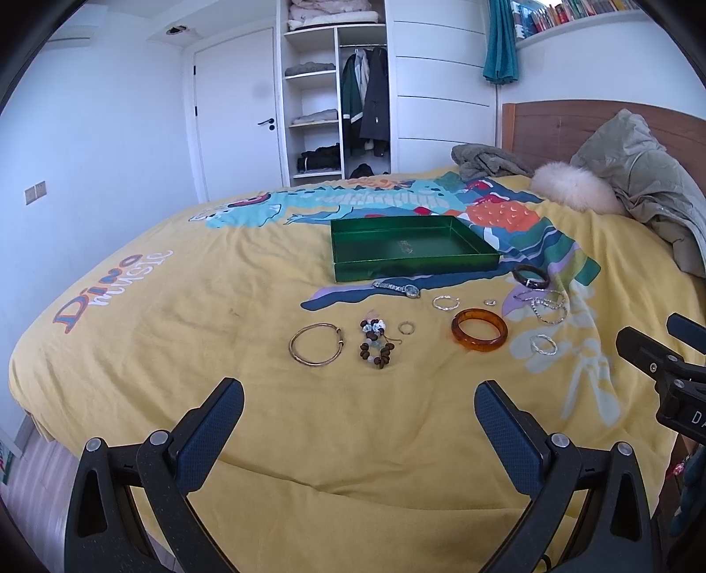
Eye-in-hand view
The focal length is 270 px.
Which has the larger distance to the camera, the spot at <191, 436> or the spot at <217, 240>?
It's the spot at <217, 240>.
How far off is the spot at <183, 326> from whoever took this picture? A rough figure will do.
About 14 inches from the camera.
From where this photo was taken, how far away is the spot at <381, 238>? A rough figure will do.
23 inches, roughly.
